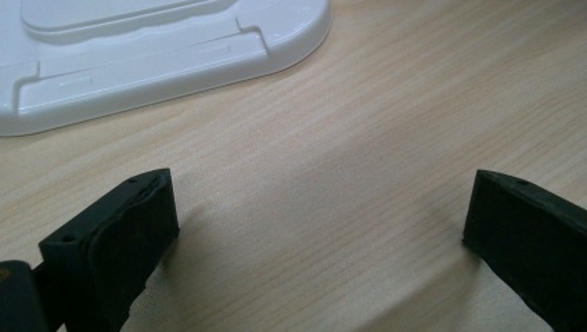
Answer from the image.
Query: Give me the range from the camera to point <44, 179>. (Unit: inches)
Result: Roughly 4.3 inches
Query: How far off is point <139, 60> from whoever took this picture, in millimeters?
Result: Roughly 120 millimeters
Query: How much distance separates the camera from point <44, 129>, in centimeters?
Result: Roughly 11.6 centimeters
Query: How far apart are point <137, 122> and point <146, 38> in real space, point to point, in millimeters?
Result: Roughly 39 millimeters
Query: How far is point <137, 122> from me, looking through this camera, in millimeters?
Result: Roughly 119 millimeters
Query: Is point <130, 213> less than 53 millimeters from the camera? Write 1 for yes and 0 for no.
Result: 0
